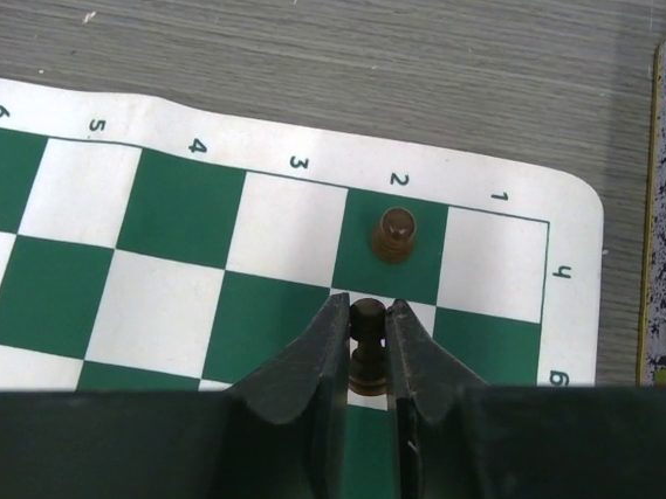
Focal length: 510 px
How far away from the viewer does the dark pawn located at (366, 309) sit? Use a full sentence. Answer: Judging by eye, the dark pawn located at (366, 309) is 0.145 m from the camera.
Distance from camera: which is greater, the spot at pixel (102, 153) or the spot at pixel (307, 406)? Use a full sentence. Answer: In this photo, of the spot at pixel (102, 153) and the spot at pixel (307, 406), the more distant one is the spot at pixel (102, 153).
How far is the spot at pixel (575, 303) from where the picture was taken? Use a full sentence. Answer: The range from the camera to the spot at pixel (575, 303) is 0.172 m.
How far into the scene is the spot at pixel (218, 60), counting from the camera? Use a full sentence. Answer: From the viewpoint of this photo, the spot at pixel (218, 60) is 0.197 m away.
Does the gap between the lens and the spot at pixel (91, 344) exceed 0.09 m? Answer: yep
